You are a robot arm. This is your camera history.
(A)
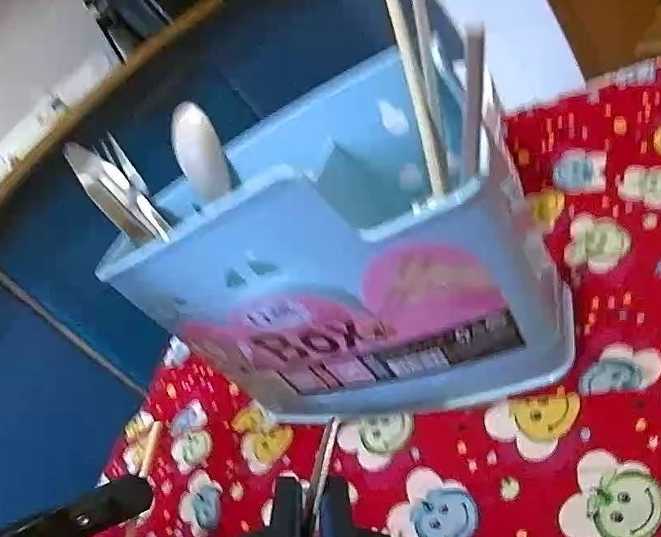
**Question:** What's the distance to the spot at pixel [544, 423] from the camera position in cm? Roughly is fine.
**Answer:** 17

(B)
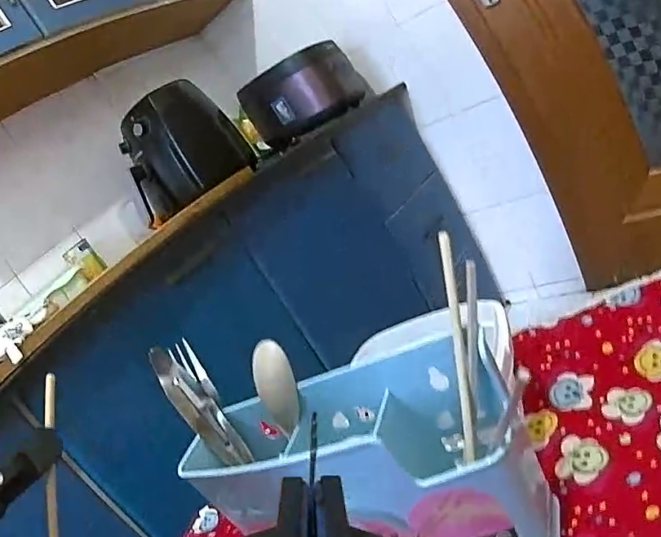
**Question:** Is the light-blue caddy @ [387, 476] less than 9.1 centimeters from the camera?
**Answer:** no

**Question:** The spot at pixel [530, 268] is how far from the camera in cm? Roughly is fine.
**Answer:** 151

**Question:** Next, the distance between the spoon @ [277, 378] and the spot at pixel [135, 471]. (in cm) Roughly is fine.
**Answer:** 50

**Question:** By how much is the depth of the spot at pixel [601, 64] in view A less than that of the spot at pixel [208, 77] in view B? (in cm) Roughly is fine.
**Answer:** 48

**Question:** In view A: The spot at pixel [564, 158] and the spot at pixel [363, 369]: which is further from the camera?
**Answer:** spot at pixel [564, 158]

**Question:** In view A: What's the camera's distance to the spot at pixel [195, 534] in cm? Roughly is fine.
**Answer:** 25

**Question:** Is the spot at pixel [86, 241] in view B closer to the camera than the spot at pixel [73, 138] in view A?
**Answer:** no

